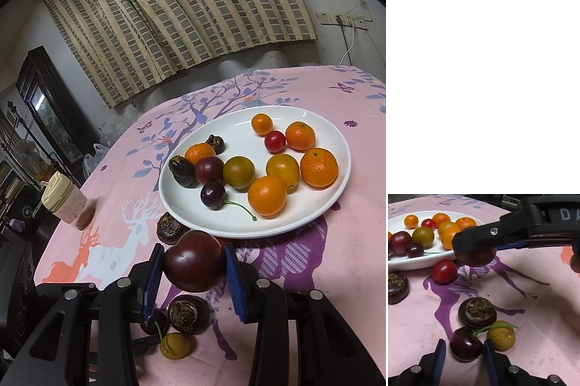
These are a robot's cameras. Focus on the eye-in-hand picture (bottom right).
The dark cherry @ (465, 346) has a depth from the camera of 10.2 cm.
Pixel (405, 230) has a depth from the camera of 26.2 cm.
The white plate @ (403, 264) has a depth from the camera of 13.9 cm.
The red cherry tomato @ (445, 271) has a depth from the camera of 16.0 cm.
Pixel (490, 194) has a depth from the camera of 108.7 cm.
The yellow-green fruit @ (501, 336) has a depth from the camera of 11.4 cm.
